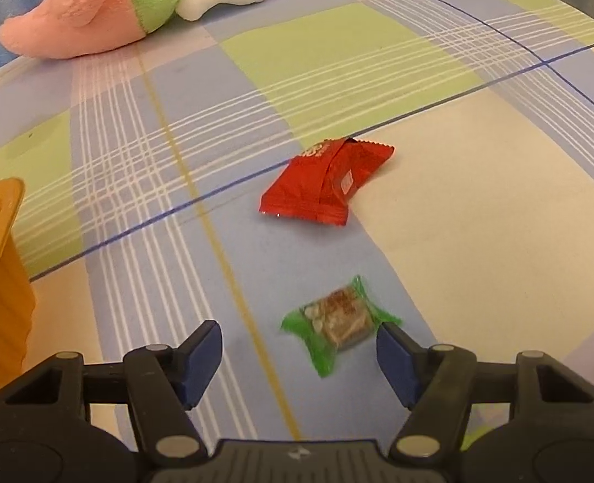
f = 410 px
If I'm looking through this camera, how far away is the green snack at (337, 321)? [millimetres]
167 mm
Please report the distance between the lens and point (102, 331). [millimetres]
191 mm
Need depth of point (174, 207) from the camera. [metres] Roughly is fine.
0.23 m
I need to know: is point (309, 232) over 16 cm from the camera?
yes
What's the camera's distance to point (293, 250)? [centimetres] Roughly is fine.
21 cm
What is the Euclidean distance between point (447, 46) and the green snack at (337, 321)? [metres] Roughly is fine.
0.26 m
